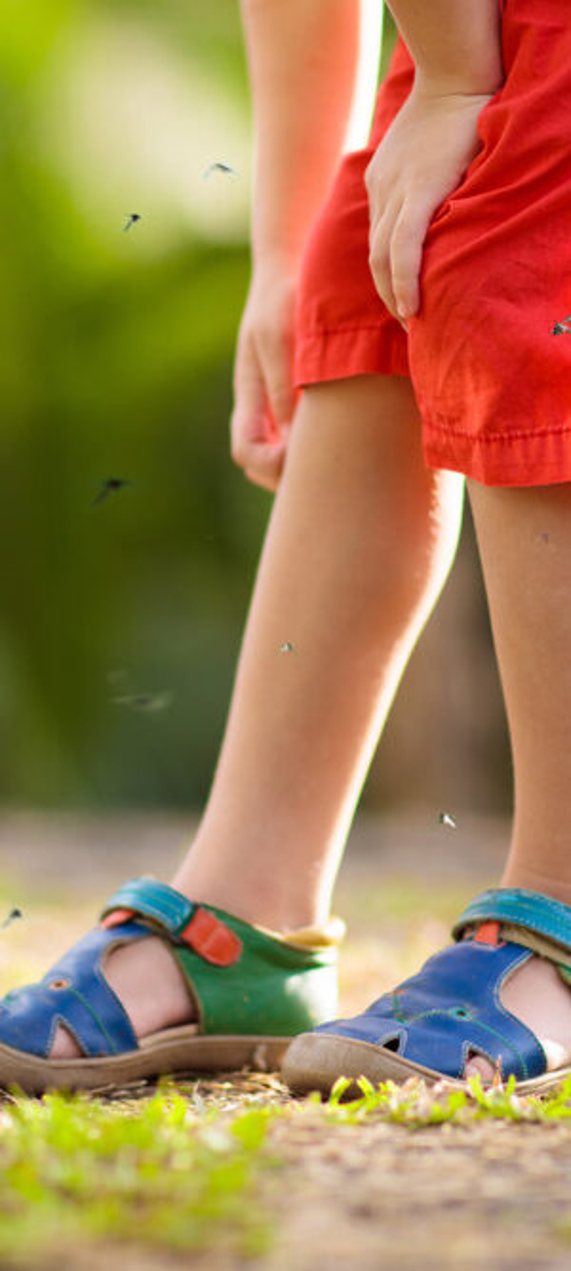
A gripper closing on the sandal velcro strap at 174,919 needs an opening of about 1.9 centimetres.
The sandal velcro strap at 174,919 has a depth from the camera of 100.9 centimetres.
